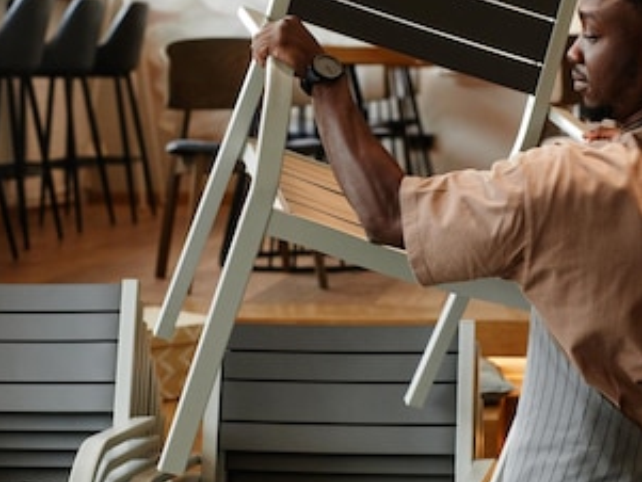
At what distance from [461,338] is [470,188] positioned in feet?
4.07

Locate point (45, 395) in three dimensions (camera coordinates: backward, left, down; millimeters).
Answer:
(-3232, 513, 288)

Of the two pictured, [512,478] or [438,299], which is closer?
[512,478]

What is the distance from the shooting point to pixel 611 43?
1815 millimetres

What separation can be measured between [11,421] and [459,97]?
236 inches

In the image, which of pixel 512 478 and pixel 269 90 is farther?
pixel 269 90

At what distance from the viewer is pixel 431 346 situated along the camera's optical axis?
9.57 feet

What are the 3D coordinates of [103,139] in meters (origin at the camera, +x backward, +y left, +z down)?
(-9.44, 1.18, -0.55)

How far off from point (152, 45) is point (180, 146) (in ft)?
12.6

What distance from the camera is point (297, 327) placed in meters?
3.21

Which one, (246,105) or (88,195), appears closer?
(246,105)

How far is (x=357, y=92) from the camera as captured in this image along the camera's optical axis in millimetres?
6498

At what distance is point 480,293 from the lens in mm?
2225

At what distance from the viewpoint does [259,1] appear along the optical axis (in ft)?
30.1

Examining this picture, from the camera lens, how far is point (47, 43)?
7.26 m

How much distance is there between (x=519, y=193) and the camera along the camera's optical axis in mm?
1747

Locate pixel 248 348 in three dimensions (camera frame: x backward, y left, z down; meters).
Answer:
(-3.20, 0.13, 0.20)

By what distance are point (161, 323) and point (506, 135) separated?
21.2ft

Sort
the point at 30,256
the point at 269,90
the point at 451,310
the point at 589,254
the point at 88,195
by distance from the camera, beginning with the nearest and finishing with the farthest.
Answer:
the point at 589,254 → the point at 269,90 → the point at 451,310 → the point at 30,256 → the point at 88,195

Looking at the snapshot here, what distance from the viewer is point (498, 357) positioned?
474cm

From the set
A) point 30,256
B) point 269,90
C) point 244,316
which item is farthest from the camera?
point 30,256

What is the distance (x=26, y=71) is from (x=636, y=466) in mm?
5278

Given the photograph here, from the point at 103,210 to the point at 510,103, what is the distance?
7.14 feet
